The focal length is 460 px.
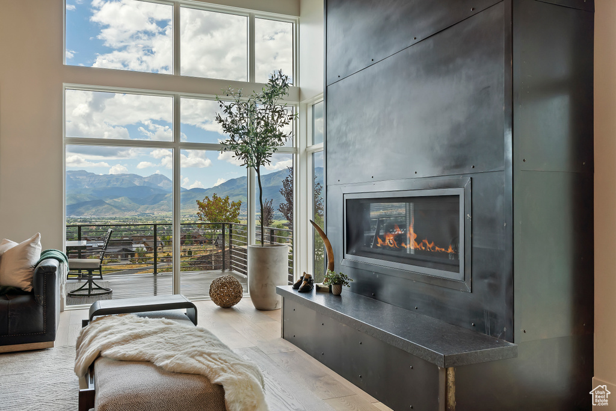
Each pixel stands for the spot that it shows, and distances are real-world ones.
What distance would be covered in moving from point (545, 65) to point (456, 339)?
1.49 m

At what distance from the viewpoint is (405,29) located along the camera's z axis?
313 centimetres

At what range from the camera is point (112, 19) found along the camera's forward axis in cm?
536

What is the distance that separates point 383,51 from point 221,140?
2897 mm

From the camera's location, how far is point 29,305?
362cm

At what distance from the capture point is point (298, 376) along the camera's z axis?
10.3ft

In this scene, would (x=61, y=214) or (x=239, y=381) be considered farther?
(x=61, y=214)

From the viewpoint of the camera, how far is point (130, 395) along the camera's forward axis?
1.81 metres

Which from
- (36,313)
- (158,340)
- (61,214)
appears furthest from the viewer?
(61,214)

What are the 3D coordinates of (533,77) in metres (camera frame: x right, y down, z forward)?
(1.15, -0.65, 2.36)

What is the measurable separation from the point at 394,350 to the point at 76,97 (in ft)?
14.9

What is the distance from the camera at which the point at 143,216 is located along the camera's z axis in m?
5.51

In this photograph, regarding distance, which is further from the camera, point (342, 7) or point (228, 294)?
point (228, 294)

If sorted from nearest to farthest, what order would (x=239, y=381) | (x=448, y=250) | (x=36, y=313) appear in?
(x=239, y=381) < (x=448, y=250) < (x=36, y=313)

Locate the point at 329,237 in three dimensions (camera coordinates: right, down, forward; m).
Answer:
(0.19, 0.28, 4.09)

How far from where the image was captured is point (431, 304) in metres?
2.84

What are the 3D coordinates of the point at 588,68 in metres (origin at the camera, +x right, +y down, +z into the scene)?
(1.53, -0.75, 2.52)

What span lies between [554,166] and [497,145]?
0.33m

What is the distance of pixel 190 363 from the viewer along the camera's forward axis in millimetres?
2051

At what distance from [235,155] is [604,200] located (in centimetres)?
394

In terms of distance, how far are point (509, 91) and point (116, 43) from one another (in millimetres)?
4642

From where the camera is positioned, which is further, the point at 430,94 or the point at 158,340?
the point at 430,94

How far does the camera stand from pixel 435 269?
111 inches
